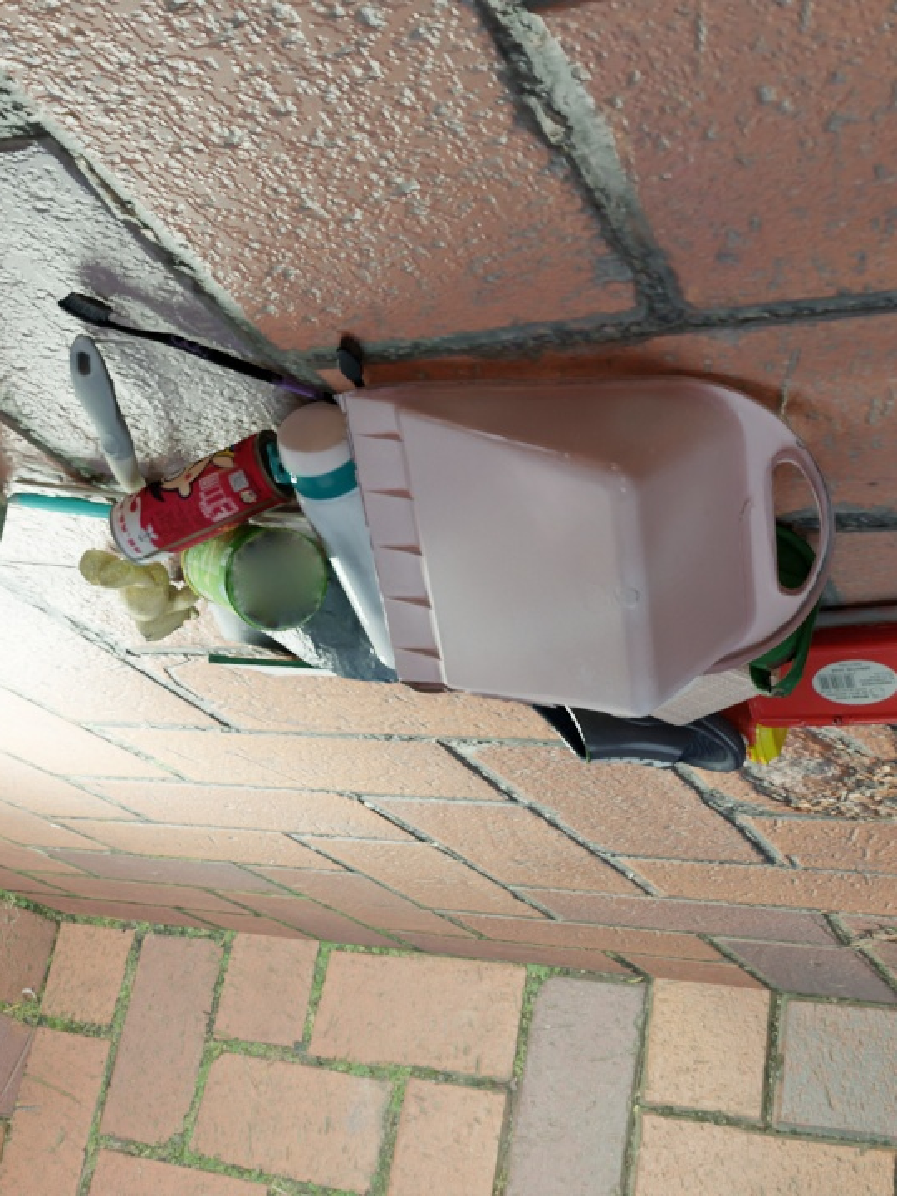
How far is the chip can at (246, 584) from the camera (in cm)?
111.4
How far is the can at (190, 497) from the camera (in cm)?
107.0
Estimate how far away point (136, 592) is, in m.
1.29
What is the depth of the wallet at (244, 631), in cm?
138.0
